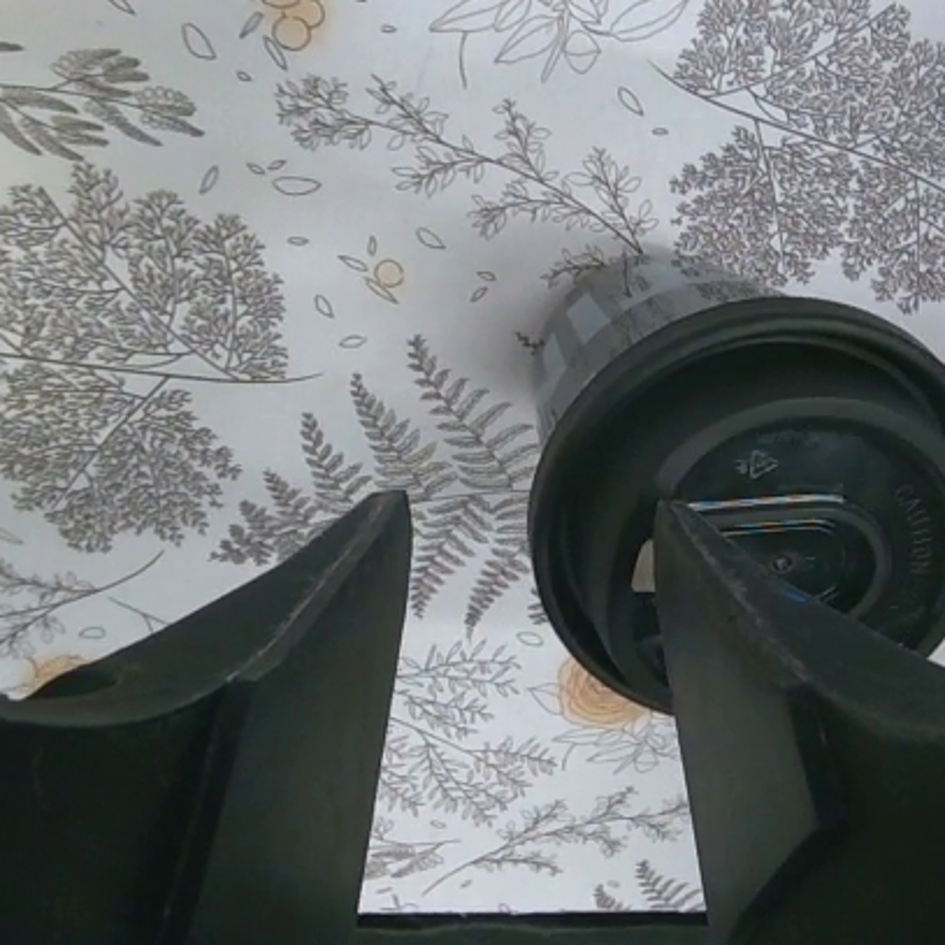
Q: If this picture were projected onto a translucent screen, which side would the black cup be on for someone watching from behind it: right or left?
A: left
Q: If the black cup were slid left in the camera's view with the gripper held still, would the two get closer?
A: yes
